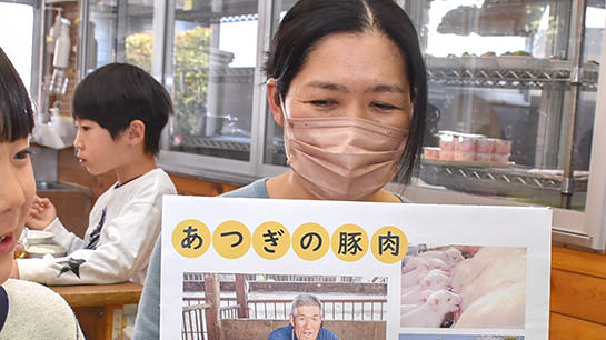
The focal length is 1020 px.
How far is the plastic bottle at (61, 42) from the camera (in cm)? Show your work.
Opposite edges: (63, 17), (61, 69)
True span ≈ 38.1 cm
Span in pixels = √((63 - 61)² + (69 - 17)²) = 52 px
Distance = focal length · true span / span in pixels = 1020 · 38.1 / 52 = 747.3 cm
